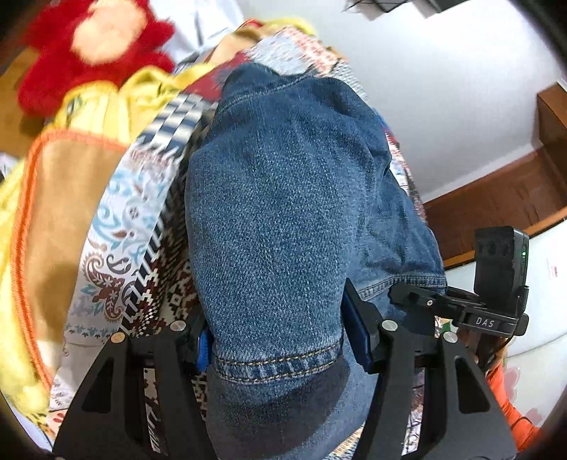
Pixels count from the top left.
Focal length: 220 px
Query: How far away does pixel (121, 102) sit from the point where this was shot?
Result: around 13.7 cm
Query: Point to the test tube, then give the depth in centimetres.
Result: no test tube visible
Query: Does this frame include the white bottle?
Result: no
